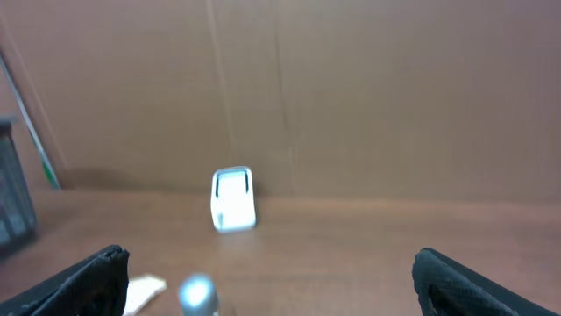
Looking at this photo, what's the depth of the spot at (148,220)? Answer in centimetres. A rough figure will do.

68 centimetres.

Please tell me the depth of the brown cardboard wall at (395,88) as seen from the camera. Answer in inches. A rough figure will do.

22 inches.

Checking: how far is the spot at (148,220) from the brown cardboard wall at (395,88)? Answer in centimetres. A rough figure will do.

63 centimetres.

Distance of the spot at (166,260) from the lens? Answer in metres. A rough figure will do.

0.54 metres.

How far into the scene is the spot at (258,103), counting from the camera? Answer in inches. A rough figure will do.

26 inches.

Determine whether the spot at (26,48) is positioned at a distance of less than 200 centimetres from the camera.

Yes.

